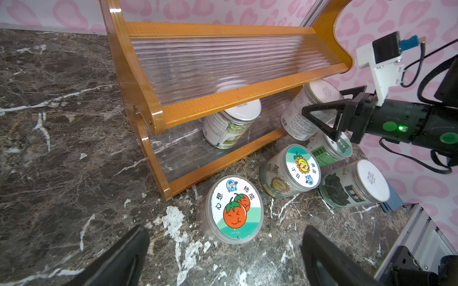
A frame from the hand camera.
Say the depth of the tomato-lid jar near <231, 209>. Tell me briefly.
Roughly 21.6 cm from the viewpoint.

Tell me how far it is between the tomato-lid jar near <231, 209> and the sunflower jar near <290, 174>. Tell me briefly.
I get 12.8 cm.

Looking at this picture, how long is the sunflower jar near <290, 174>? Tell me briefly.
Around 11.5 cm long.

